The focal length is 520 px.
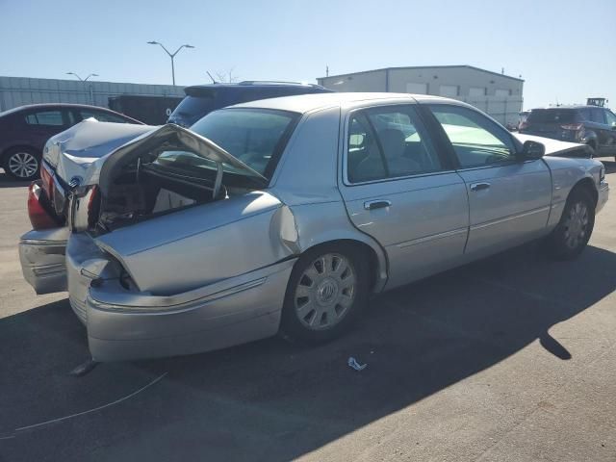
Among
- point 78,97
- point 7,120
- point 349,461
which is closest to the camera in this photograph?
point 349,461

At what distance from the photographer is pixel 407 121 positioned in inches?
153

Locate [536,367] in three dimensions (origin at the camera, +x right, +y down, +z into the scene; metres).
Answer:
(1.37, 0.82, 3.12)

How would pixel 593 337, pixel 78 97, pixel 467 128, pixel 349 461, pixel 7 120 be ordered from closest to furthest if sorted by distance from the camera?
pixel 349 461 → pixel 593 337 → pixel 467 128 → pixel 7 120 → pixel 78 97

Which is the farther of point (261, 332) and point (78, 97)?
point (78, 97)

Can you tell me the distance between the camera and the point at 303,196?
122 inches

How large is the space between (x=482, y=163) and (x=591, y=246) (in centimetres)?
230

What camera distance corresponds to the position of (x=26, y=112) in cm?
1052

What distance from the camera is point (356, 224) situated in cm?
329

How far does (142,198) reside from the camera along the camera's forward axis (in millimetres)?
3508

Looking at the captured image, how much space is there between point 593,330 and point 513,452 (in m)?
1.63

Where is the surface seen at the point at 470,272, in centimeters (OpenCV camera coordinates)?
(152, 39, 485)

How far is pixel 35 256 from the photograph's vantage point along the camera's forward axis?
3.42m

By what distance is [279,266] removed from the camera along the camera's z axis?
299cm

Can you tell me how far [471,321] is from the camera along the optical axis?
12.4ft

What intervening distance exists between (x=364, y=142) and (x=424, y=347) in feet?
4.68

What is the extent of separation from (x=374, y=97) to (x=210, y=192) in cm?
150

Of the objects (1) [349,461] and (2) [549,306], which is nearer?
(1) [349,461]

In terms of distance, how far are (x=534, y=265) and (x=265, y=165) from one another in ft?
10.4

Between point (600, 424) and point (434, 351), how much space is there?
101cm

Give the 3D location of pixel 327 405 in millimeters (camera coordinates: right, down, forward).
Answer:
(105, 932, 2770)

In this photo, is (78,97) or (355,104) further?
(78,97)

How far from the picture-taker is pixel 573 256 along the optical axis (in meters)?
5.14
